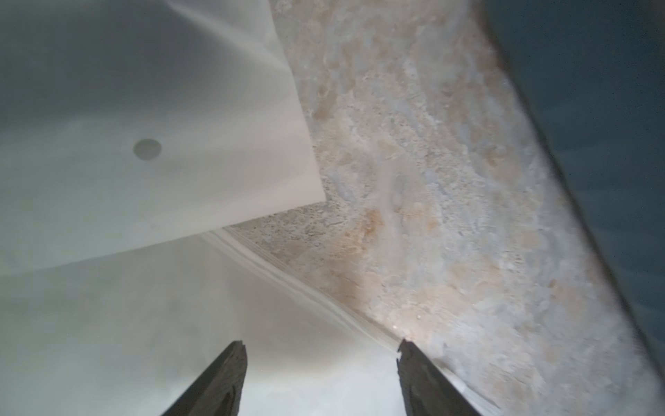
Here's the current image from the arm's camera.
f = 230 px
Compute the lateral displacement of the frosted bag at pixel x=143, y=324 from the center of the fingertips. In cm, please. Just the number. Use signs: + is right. -8.0
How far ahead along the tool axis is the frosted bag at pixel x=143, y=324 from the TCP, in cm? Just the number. 1.0
